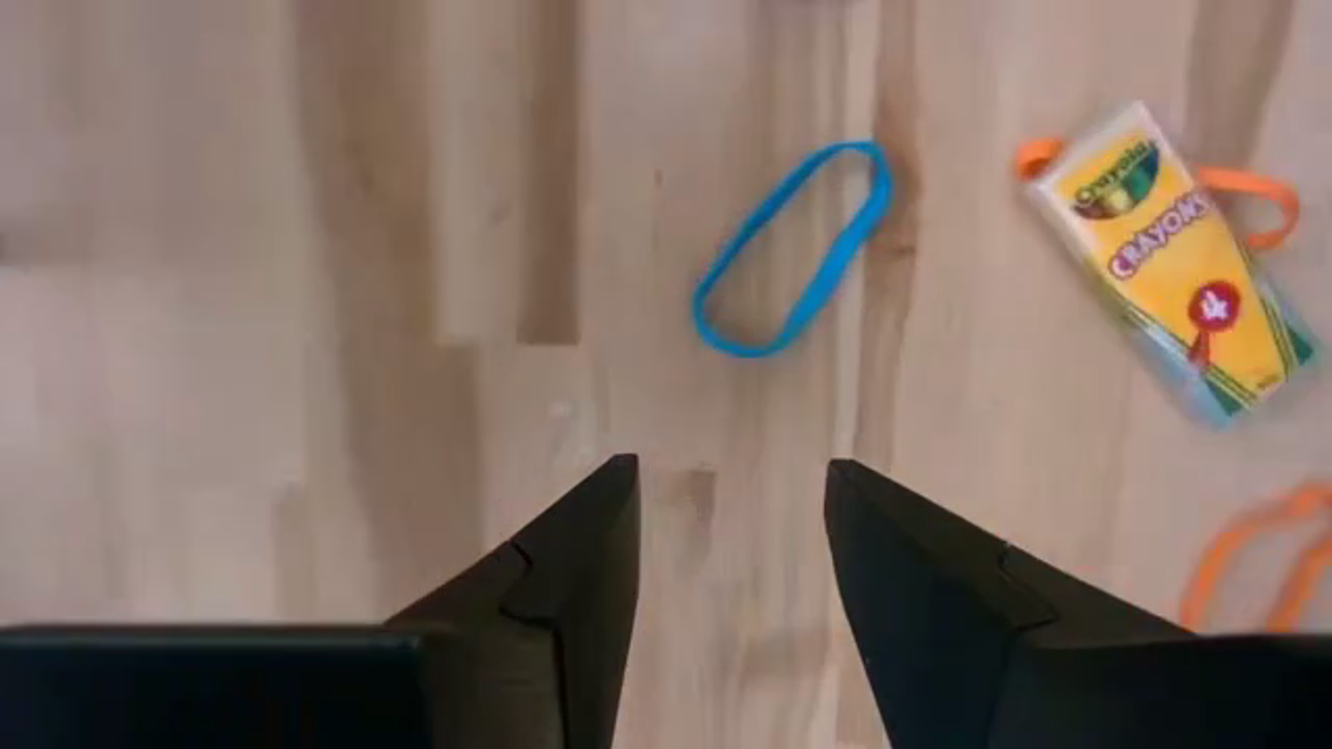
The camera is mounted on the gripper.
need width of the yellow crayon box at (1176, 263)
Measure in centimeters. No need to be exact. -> 4 cm.
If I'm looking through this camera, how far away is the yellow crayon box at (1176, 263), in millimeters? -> 193 mm.
